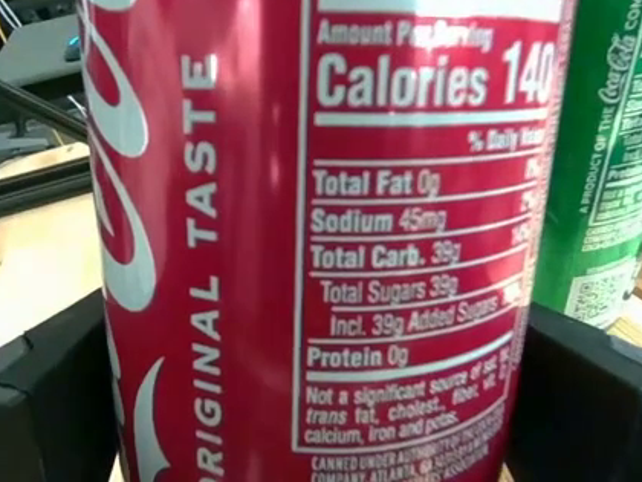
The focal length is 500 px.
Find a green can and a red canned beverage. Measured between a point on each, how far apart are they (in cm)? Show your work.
Green can: at (625, 113), depth ≈ 10.5 cm
Red canned beverage: at (314, 207), depth ≈ 5.4 cm
Gap across the image ≈ 7.5 cm
Depth gap = 10.5 − 5.4 = 5.1 cm
Straight-line distance = √(gap across the image² + depth gap²) = √(7.5² + 5.1²) = 9.1 cm
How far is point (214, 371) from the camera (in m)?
0.061
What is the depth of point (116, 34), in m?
0.058
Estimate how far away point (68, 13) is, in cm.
284.8
